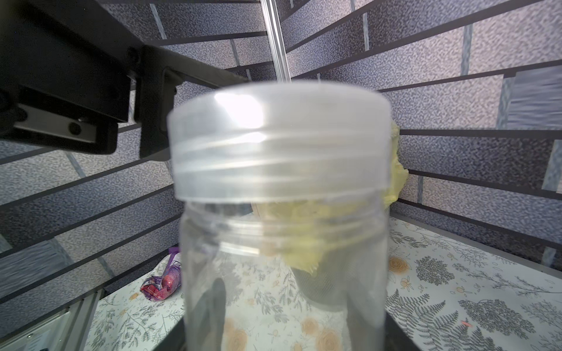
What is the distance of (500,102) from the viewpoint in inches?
12.92

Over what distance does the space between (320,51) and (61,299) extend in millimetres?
925

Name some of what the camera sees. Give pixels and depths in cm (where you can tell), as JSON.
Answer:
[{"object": "clear jar", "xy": [282, 273]}, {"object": "purple packet", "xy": [164, 282], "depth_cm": 46.8}]

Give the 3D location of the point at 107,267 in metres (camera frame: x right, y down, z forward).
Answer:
(-0.486, 0.232, 0.541)

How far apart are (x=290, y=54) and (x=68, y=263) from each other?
83.8 centimetres

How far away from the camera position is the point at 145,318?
431mm

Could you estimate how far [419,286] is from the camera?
0.350 metres

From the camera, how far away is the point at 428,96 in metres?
0.404

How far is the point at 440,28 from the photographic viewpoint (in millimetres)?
353

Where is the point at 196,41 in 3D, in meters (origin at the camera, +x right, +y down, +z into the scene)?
(-0.247, -0.356, 0.555)

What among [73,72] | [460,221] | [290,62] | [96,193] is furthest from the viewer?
[290,62]

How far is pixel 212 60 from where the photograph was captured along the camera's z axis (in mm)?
587

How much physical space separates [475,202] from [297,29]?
0.623m

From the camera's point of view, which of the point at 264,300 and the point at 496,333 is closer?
the point at 264,300

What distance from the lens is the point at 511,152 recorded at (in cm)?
34.0

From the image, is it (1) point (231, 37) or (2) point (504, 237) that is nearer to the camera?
(2) point (504, 237)

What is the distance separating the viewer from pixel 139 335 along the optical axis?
0.400 m

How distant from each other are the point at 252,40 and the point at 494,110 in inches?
25.13
